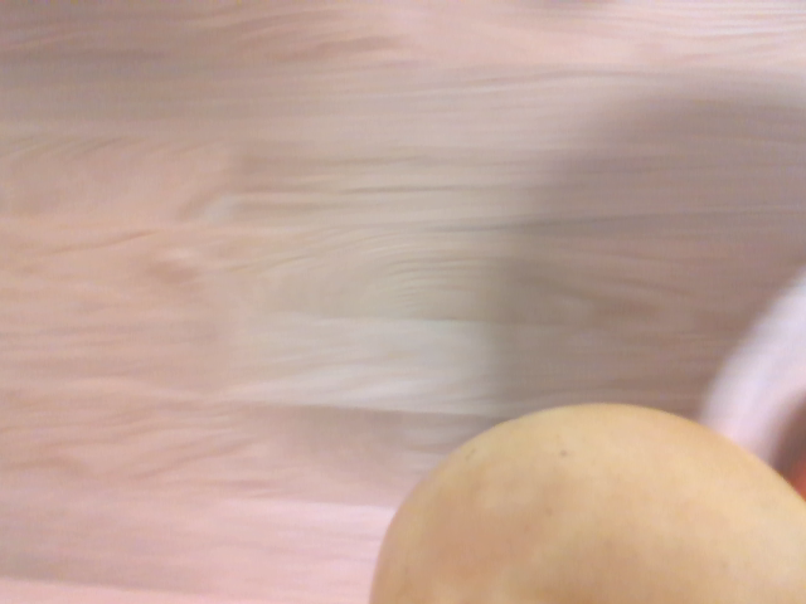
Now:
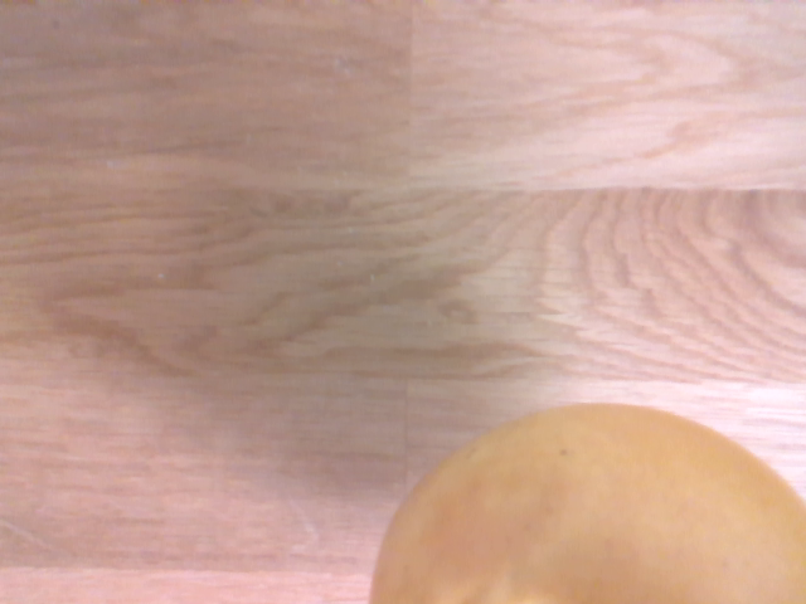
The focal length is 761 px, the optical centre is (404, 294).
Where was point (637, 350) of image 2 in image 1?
[312, 487]
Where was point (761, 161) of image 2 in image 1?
[364, 401]
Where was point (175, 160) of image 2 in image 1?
[103, 386]
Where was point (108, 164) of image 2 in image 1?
[73, 386]
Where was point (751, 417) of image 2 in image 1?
[364, 522]
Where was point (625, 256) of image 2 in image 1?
[306, 441]
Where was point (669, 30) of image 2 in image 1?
[322, 342]
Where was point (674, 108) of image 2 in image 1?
[326, 376]
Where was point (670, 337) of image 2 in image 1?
[327, 481]
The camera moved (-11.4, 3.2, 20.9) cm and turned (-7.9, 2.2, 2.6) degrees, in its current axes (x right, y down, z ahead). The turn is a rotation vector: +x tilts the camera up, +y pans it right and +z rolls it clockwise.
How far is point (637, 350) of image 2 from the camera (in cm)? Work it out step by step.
In image 1: (312, 487)
Lens distortion: small
Without the rotation = (312, 487) rotated by (7.9, -2.2, -2.6) degrees = (291, 384)
Shift in x = 291 - 637 = -346 px
Pixels from centre = 291 - 404 = -113 px
Depth = (focal length * move right - pixels from centre * move ahead) / shift = (761 * (-11.4) - (-113) * 20.9) / (-346) = (-8675.4 - (-2361.7)) / (-346) = -6313.7 / (-346) = 18.2 cm
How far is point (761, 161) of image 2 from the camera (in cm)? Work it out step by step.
In image 1: (364, 401)
Lens distortion: small
Without the rotation = (364, 401) rotated by (7.9, -2.2, -2.6) degrees = (338, 298)
Shift in x = 338 - 761 = -423 px
Pixels from centre = 338 - 404 = -66 px
Depth = (focal length * move right - pixels from centre * move ahead) / shift = (761 * (-11.4) - (-66) * 20.9) / (-423) = (-8675.4 - (-1379.4)) / (-423) = -7296 / (-423) = 17.2 cm
